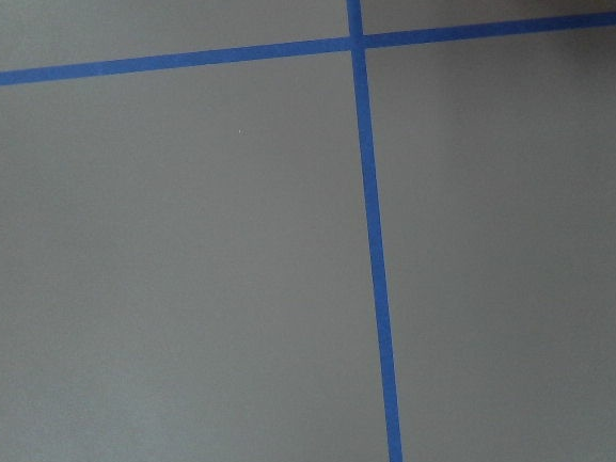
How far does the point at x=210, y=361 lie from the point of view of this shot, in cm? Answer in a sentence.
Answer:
Relative to the camera, the point at x=210, y=361 sits at a depth of 37.0 cm.
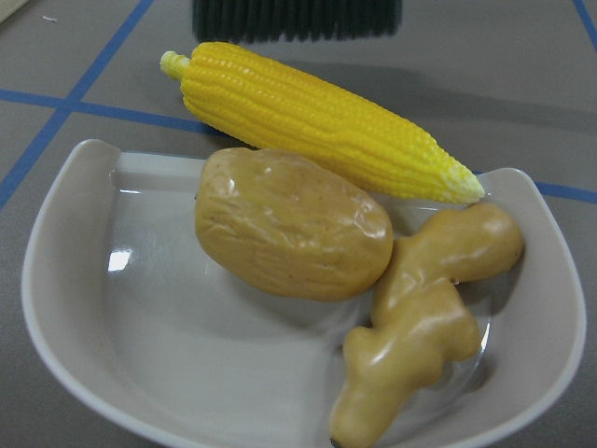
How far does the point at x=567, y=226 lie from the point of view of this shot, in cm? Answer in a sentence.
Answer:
Relative to the camera, the point at x=567, y=226 sits at a depth of 25.5 cm.
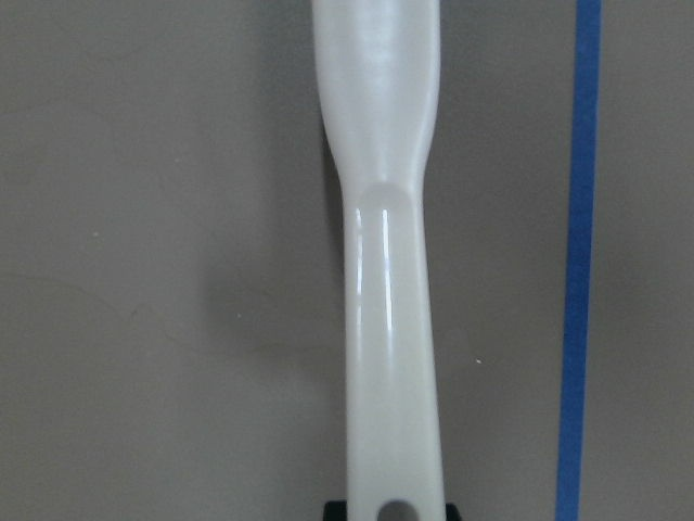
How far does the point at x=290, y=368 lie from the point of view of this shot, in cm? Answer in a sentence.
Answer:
Relative to the camera, the point at x=290, y=368 sits at a depth of 21.8 cm.
